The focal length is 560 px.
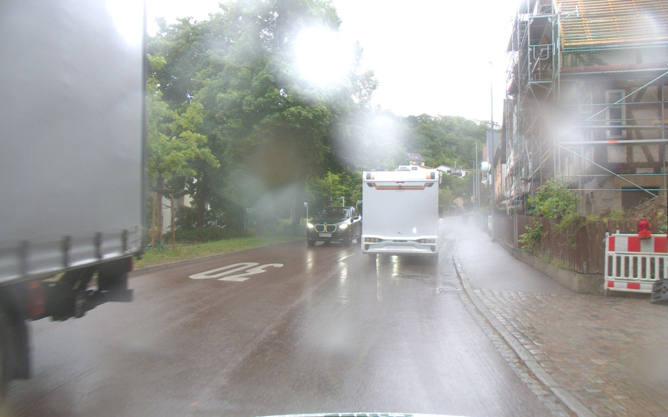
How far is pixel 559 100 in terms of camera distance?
65.8 feet

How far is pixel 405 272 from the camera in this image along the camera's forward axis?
15751 mm

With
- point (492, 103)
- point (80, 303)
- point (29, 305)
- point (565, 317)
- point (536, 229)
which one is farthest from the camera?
point (492, 103)

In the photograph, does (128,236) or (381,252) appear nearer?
(128,236)

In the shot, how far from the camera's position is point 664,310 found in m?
8.81

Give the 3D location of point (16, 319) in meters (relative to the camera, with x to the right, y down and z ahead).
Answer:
(-2.30, 0.78, 4.00)

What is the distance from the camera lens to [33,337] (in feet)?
13.3

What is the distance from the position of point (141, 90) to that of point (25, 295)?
256 centimetres

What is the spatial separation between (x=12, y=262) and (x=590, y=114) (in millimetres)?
19109

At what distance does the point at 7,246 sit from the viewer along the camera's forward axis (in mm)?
3654

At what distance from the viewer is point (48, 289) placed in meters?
4.14

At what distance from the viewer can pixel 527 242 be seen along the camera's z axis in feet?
50.8

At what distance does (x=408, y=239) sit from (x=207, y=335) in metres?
9.72

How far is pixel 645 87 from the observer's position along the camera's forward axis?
16.4m

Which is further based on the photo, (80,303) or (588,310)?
(588,310)

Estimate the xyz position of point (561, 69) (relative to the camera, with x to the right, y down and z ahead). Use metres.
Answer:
(6.66, -3.88, 16.85)

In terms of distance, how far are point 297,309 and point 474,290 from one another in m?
3.87

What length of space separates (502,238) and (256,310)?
59.7 ft

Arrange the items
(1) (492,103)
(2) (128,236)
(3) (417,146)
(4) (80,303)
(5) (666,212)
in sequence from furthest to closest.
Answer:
(1) (492,103) > (3) (417,146) > (5) (666,212) > (2) (128,236) > (4) (80,303)

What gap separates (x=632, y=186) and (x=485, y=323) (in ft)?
40.3

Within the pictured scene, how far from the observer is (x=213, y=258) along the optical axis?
1668 centimetres

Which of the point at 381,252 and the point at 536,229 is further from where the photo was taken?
the point at 381,252

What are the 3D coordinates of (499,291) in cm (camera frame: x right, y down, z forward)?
(300, 154, 1053)
